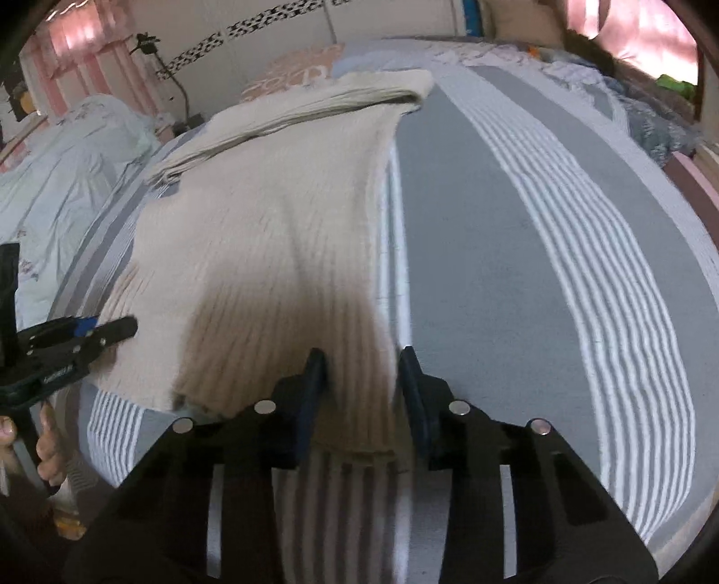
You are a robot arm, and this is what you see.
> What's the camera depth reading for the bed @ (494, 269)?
15.1 cm.
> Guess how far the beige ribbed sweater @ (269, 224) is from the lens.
20.1 cm.
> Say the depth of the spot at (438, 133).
25.4 cm.
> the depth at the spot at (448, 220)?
18.0 cm.
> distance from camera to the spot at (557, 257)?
14.4 cm.
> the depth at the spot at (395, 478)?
9.8 cm.
